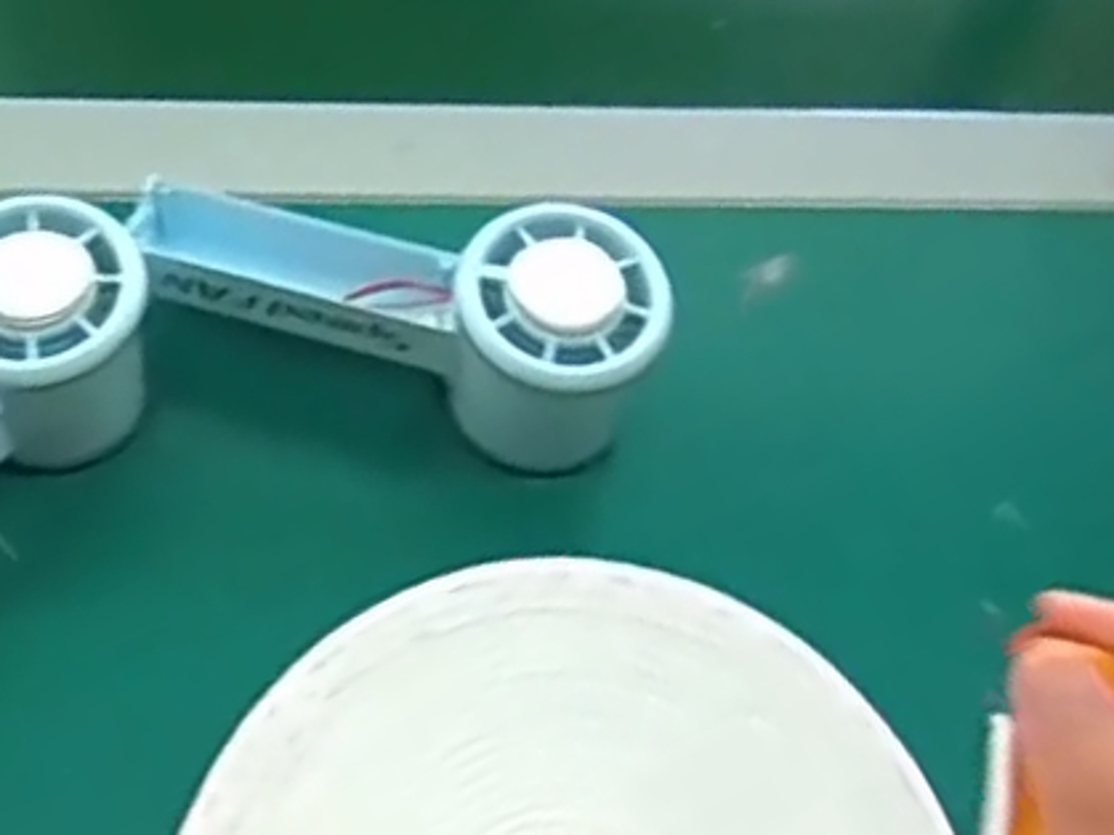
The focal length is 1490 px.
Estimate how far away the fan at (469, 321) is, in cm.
42.7
